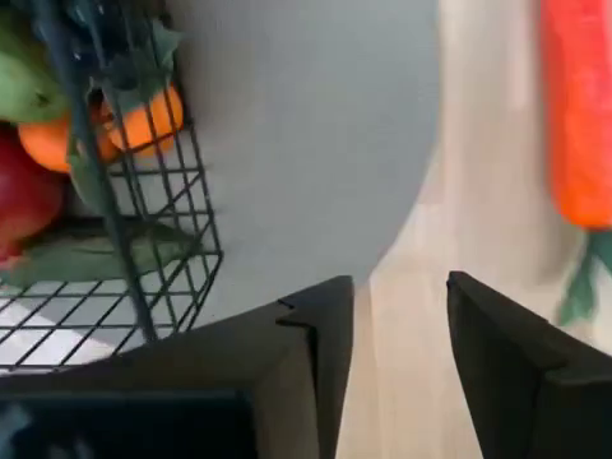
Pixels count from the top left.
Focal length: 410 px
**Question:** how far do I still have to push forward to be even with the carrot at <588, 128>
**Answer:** 7.7 cm.

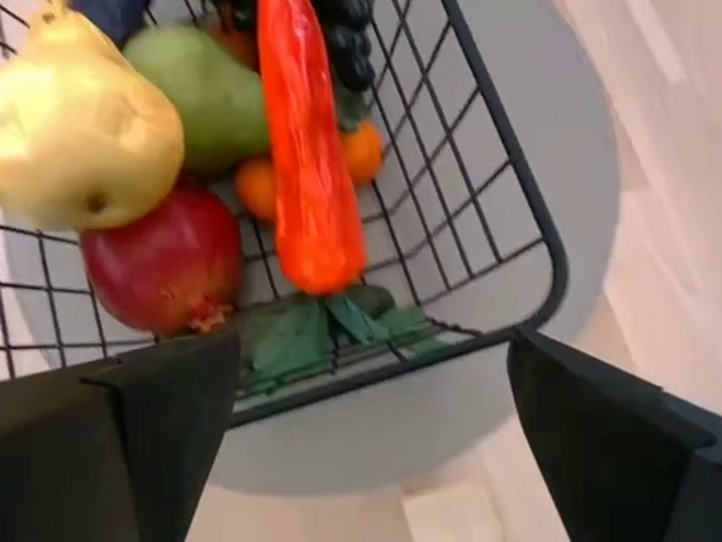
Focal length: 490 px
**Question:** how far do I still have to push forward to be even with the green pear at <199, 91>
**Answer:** 15.1 cm.

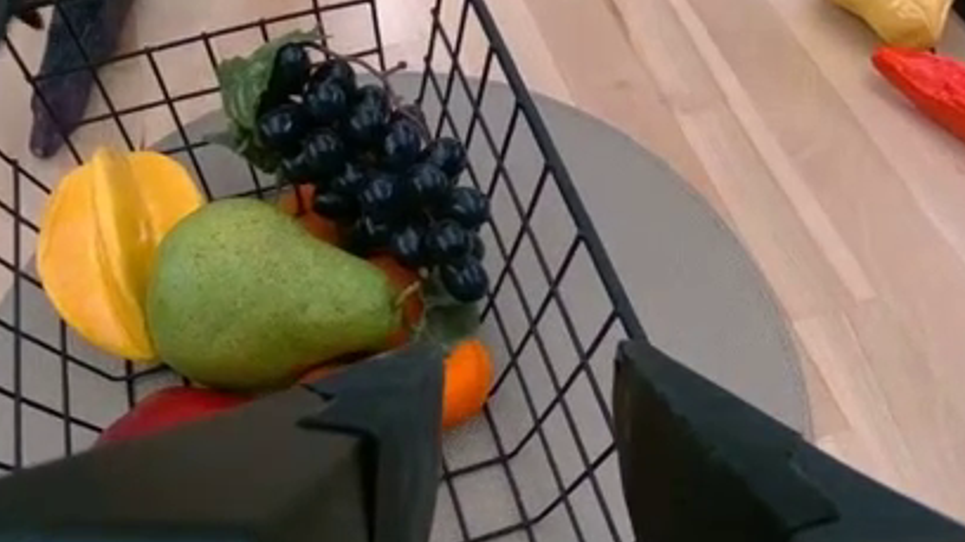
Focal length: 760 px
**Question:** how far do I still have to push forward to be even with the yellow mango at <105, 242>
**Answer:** 20.1 cm.

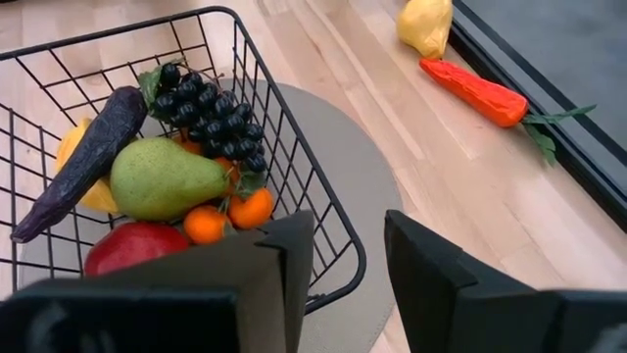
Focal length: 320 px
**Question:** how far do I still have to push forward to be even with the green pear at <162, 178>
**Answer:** 15.1 cm.

